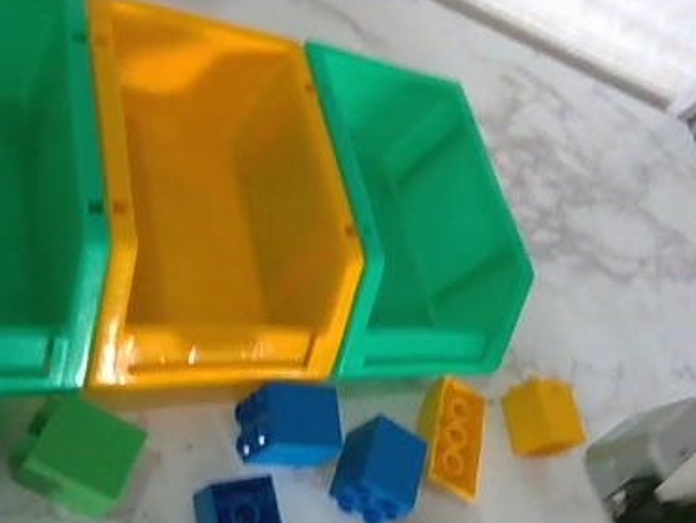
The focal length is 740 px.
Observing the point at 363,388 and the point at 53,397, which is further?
the point at 363,388

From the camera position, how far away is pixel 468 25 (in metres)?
0.693

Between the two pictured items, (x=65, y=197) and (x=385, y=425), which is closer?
(x=65, y=197)

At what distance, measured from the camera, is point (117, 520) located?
311mm

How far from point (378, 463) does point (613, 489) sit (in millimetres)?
178

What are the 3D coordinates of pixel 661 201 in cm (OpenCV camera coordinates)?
(31.1, -6.0, 73.7)

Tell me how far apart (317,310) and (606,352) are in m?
0.290

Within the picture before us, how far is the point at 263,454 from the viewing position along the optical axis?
1.129ft

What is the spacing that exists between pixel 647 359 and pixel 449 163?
0.830ft

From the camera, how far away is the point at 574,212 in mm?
636

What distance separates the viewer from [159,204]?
0.396m

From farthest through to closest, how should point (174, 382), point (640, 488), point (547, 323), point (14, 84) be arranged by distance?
1. point (547, 323)
2. point (14, 84)
3. point (174, 382)
4. point (640, 488)

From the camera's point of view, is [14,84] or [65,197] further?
[14,84]

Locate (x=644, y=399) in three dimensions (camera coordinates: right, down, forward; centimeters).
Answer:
(22.3, 10.3, 56.0)

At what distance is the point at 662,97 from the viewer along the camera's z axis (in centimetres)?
88.3

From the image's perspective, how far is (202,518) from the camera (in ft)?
1.049

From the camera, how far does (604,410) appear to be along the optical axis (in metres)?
0.528

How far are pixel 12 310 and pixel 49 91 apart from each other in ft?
0.329

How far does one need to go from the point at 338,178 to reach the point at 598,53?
55.1 cm

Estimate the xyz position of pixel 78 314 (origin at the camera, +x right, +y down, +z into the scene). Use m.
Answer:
(-0.106, 0.021, 0.288)

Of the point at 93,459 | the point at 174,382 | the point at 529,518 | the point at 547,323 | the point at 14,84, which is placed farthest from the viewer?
the point at 547,323

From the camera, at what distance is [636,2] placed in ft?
2.464

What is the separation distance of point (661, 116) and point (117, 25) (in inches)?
26.78
